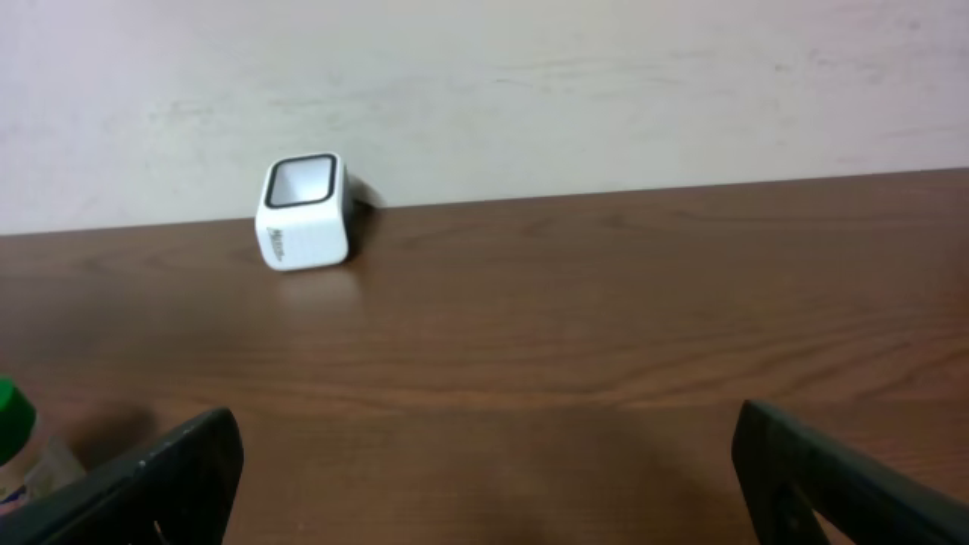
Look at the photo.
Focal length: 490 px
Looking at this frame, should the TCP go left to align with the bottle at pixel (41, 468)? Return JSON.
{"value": true}
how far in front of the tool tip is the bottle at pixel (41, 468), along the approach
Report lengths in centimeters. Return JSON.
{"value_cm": 11.7}
